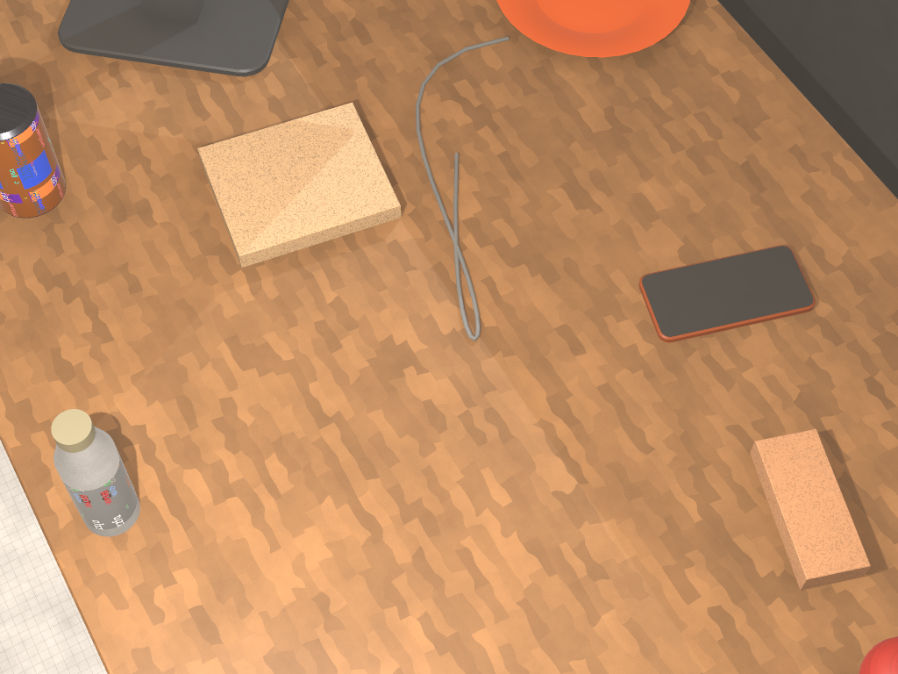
[request] In the real world, how wide is the box seen at x=298, y=184?
Options: 0.16 m | 0.27 m
[reply] 0.16 m
[request] Length of the phone?
Options: 0.15 m | 0.26 m | 0.09 m | 0.05 m
[reply] 0.15 m
